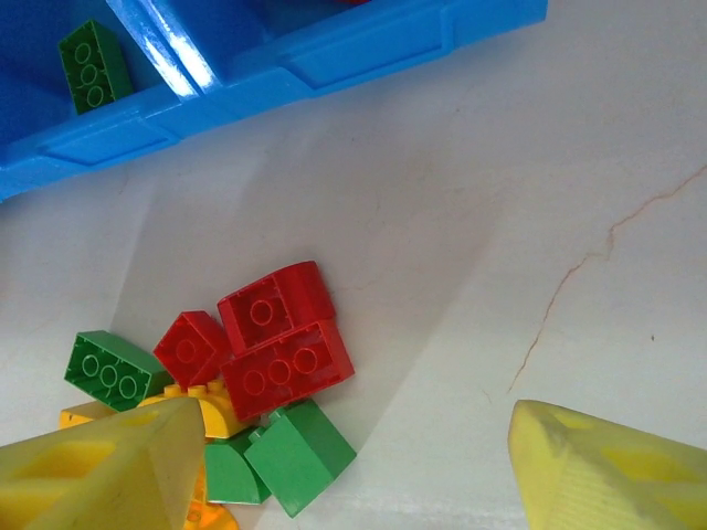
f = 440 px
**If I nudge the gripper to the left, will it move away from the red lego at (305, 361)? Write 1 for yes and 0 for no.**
0

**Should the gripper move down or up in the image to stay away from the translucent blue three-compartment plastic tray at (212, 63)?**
down

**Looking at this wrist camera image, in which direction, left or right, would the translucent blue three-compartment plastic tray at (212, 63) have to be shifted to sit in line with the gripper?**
right

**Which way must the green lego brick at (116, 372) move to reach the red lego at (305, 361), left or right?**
right

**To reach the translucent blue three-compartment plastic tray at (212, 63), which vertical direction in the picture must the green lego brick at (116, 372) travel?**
up

